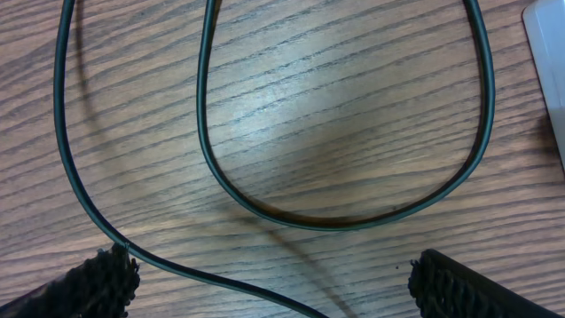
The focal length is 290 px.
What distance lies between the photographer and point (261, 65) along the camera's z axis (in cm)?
15.9

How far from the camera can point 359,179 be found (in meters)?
0.164

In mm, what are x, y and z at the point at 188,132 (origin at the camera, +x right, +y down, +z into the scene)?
(-54, -15, 165)

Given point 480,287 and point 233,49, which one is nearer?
point 480,287

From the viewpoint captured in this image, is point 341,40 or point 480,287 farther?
point 341,40

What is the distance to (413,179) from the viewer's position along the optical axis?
0.162 meters

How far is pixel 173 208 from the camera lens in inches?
6.75

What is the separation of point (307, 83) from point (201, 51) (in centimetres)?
6.1

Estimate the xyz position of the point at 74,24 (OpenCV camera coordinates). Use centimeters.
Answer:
(-11.9, -7.7, 16.1)

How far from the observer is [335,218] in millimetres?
167

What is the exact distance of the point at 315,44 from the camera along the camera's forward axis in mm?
156

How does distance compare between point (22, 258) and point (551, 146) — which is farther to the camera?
point (22, 258)

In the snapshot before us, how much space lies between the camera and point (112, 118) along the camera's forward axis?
167 millimetres

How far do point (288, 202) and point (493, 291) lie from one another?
0.363 ft

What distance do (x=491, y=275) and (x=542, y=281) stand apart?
2.8cm

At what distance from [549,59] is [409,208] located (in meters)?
0.100

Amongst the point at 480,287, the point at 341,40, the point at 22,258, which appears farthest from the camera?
the point at 22,258

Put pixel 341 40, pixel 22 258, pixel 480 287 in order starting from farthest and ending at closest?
1. pixel 22 258
2. pixel 341 40
3. pixel 480 287

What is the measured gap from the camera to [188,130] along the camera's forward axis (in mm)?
165

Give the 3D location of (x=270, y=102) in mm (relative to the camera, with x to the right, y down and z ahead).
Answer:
(-6, -32, 161)

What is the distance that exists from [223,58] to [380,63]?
0.283 feet

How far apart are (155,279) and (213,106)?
0.371 feet

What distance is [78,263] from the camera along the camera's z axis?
17.9cm
